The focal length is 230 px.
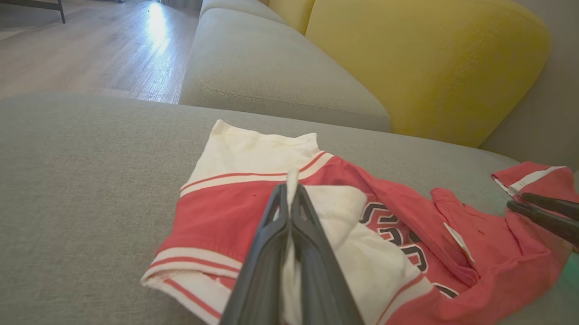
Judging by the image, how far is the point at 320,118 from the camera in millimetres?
571

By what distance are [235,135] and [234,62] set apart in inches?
14.80

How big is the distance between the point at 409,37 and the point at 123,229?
2.700 ft

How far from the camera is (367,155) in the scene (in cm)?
32.8

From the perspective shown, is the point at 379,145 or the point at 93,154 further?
the point at 379,145

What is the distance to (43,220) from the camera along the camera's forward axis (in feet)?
0.489

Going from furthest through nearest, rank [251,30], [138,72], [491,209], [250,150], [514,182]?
[138,72] > [251,30] > [514,182] > [491,209] > [250,150]

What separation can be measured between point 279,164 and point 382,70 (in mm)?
698

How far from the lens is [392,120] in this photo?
28.24 inches

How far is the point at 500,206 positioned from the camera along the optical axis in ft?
1.022

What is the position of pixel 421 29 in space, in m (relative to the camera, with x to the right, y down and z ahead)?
(0.371, -0.377, 0.650)

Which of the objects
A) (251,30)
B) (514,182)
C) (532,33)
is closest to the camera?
(514,182)

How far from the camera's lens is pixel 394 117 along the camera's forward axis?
0.712 metres

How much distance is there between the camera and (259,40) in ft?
2.618

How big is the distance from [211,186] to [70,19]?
2290 millimetres

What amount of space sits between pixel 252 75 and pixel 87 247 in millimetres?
480

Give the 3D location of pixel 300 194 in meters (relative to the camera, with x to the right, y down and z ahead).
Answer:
(0.004, 0.013, 0.094)

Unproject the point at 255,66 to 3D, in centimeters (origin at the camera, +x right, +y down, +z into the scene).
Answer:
(-8.5, -24.1, 58.4)

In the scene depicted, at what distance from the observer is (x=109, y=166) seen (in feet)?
0.656

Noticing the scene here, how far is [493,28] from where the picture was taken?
0.510 metres

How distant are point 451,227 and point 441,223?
1.2cm

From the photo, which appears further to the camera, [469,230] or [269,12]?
[269,12]

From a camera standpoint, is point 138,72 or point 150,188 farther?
point 138,72
